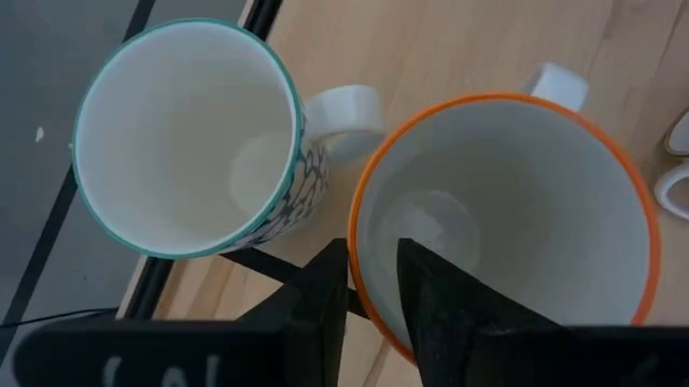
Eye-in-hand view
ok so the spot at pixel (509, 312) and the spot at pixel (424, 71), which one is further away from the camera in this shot the spot at pixel (424, 71)
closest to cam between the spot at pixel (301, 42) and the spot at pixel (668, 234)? the spot at pixel (301, 42)
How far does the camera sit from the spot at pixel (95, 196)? 11.8cm
